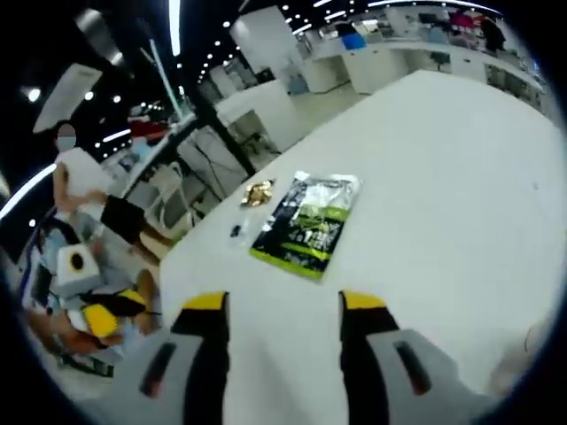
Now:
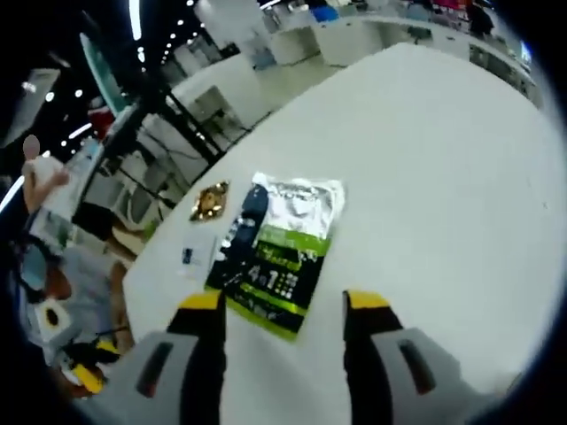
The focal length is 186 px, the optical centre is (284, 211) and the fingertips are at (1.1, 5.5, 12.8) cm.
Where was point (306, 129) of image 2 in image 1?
[336, 143]
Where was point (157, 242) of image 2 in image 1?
[204, 225]
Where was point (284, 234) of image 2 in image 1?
[318, 209]
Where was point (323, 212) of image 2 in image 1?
[347, 195]
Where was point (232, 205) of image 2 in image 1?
[277, 195]
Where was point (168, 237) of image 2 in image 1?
[216, 221]
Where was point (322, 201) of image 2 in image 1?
[345, 188]
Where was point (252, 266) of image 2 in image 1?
[292, 230]
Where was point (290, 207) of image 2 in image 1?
[322, 192]
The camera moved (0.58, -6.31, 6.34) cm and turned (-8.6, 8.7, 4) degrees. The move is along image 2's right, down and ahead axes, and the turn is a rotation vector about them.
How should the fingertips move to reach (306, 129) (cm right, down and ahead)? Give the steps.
Same point in image 1: (336, 143)
Lens distortion: small
Corrected for the turn = (336, 143) rotated by (8.6, -8.7, -4) degrees = (303, 109)
Shift in y = 109 − 129 = -20 px
Pixels from centre = 109 − 211 = -102 px
Depth = (focal length × move down − pixels from centre × move ahead) / shift = (186 × (-6.31) − (-102) × 6.34) / (-20) = (-1173.66 − (-646.68)) / (-20) = -526.98 / (-20) = 26.3 cm
Right of the camera ≈ 3.2 cm
Down from the camera ≈ -12.4 cm
Offset = (right, down, depth) − fingertips = (3.2, -12.4, 26.3) − (1.1, 5.5, 12.8) = (2.1, -17.9, 13.5) cm
Would the fingertips close on that exact spot? no
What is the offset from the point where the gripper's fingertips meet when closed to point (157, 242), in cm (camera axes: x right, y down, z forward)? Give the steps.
Same point in image 1: (204, 225)
Lens distortion: too large to triangulate
Depth ≈ 26.4 cm
Right of the camera ≈ -22.1 cm
Down from the camera ≈ 5.4 cm
Offset = (right, down, depth) − fingertips = (-22.1, 5.4, 26.4) − (1.1, 5.5, 12.8) = (-23.2, -0.1, 13.6) cm
Would the fingertips close on that exact spot? no
